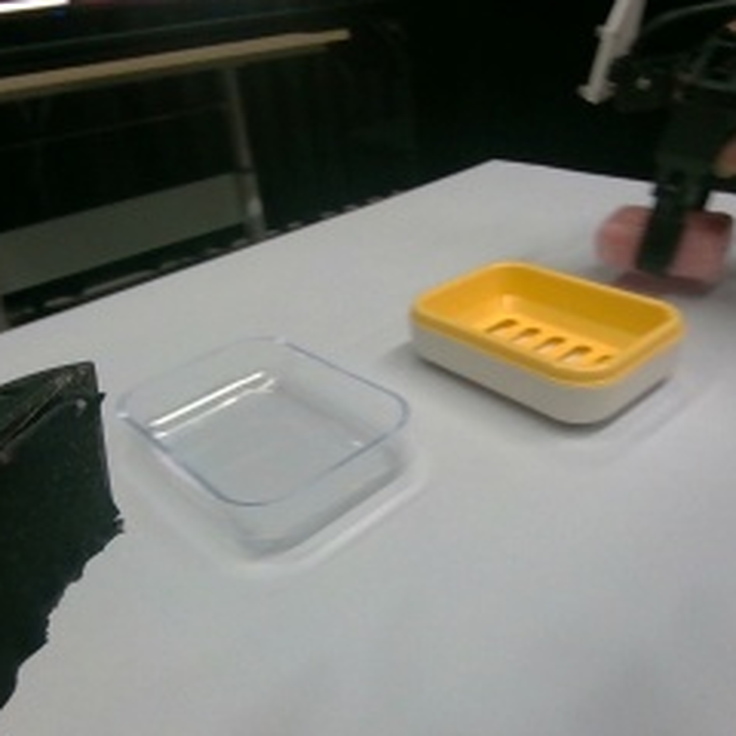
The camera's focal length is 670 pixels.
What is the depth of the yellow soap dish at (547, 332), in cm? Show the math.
Physical span ≈ 13.5 cm
Edge pixels: (414, 304), (664, 377)
Span in the image = √((664 − 414)² + (377 − 304)²) = 260 px
Depth = focal length × physical span / span in the image = 670 × 13.5 / 260 = 34.8 cm
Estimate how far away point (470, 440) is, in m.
0.32
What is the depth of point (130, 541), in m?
0.28
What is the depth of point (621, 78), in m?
0.39
